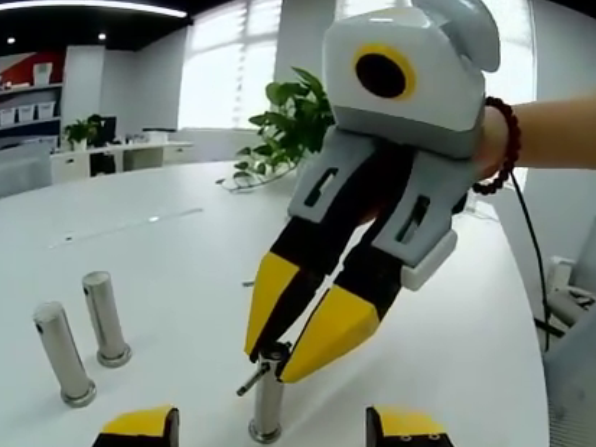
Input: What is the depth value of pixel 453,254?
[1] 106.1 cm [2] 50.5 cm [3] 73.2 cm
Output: 2
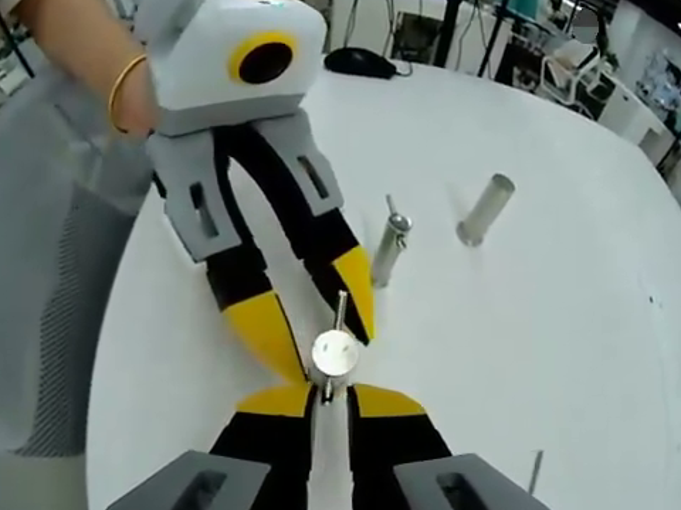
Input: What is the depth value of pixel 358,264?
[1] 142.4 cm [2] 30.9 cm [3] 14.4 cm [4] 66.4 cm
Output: 3
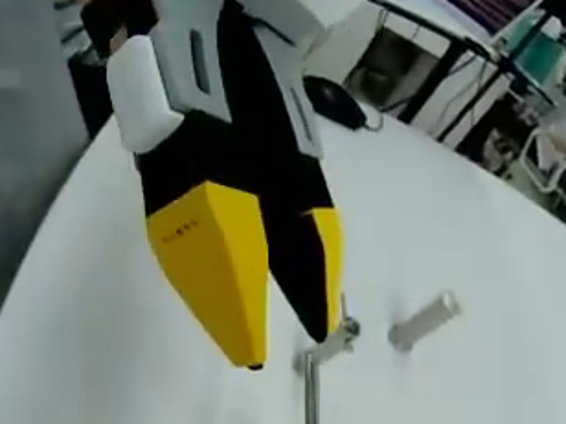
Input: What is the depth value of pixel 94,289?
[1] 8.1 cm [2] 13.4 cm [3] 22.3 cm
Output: 3
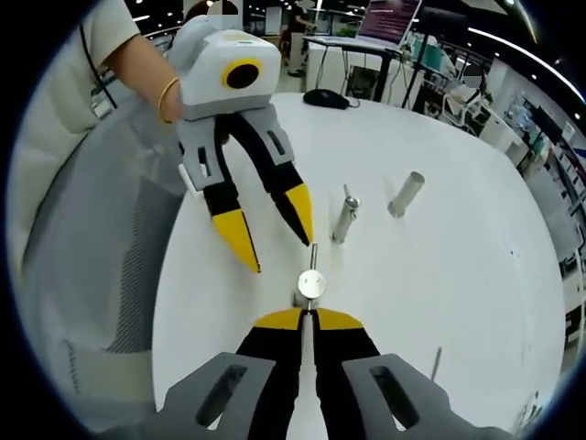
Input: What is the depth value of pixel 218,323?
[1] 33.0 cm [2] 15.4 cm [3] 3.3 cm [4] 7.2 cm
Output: 2
